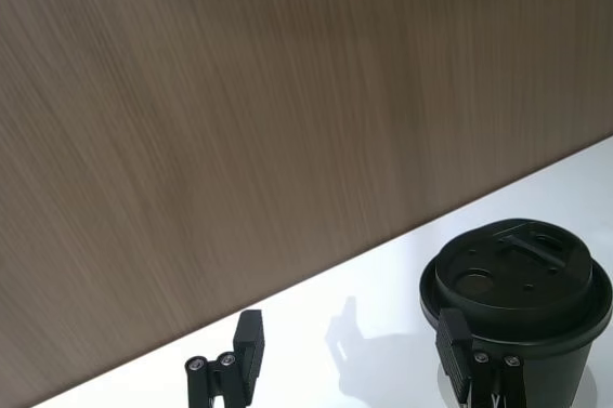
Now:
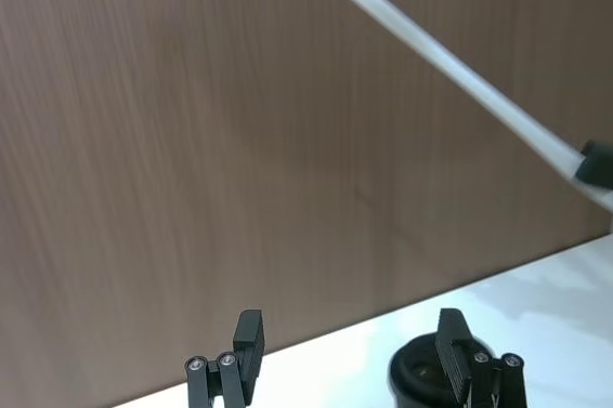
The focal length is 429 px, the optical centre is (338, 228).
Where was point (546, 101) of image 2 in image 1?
out of view
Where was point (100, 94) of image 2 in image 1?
out of view
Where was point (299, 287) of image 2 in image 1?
[301, 203]
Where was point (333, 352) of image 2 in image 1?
[357, 277]
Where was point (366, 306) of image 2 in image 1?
[393, 218]
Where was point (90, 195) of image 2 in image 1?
out of view
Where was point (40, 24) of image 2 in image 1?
out of view
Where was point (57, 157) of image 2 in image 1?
out of view
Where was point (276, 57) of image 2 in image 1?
out of view
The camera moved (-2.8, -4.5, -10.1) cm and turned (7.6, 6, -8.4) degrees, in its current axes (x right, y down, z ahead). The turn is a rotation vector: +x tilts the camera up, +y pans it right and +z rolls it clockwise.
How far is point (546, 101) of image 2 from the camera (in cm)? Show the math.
Match in image 1: out of view, so can't triangulate
Estimated depth ≈ 59.8 cm
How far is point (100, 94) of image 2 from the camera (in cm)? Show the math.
Match in image 1: out of view, so can't triangulate
Estimated depth ≈ 34.2 cm
